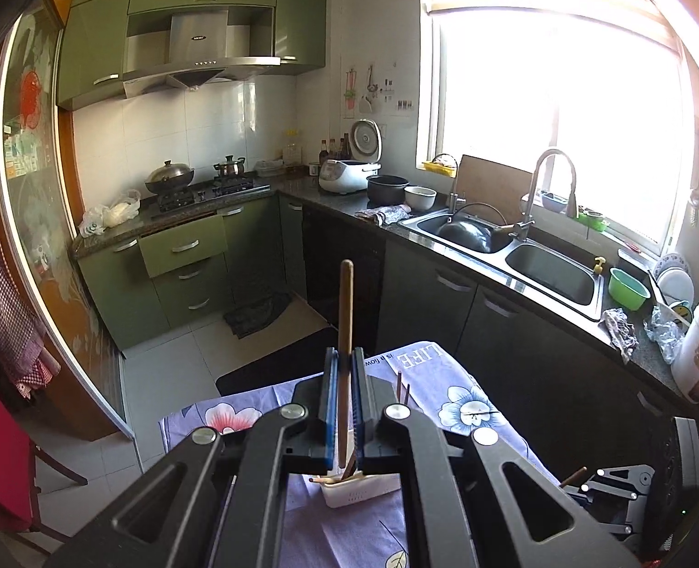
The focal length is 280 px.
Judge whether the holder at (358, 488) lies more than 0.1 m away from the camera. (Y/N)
Y.
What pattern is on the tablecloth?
The tablecloth has a pattern of large flowers.
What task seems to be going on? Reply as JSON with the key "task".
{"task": "moving a wooden chopstick into or out of a white container"}
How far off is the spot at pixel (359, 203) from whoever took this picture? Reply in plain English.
It's roughly 1.30 m from the lens.
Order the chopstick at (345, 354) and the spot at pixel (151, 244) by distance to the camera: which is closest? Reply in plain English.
I'd say the chopstick at (345, 354).
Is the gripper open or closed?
The gripper is closed around a thin wooden stick.
